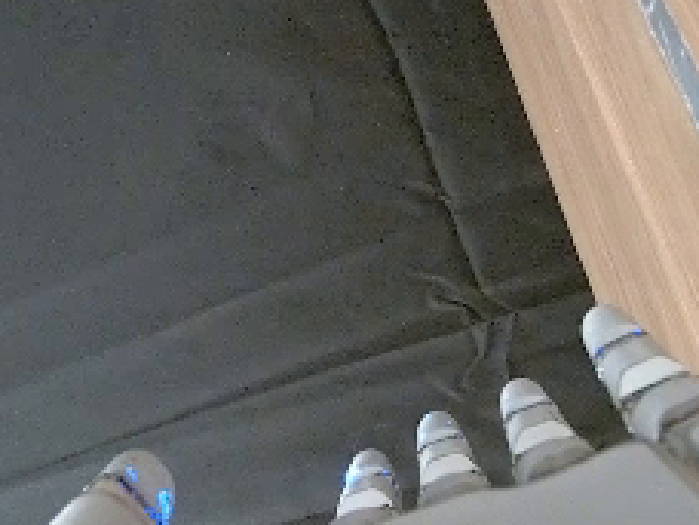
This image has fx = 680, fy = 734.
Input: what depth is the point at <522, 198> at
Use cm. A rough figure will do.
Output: 58 cm.
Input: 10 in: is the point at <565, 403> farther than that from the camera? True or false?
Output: True.
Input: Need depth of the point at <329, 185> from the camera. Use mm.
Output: 633 mm.
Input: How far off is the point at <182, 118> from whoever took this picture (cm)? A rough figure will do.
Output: 71 cm.
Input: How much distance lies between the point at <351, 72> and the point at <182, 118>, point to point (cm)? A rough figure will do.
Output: 18 cm.
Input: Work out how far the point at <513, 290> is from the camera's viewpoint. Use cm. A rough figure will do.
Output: 55 cm.
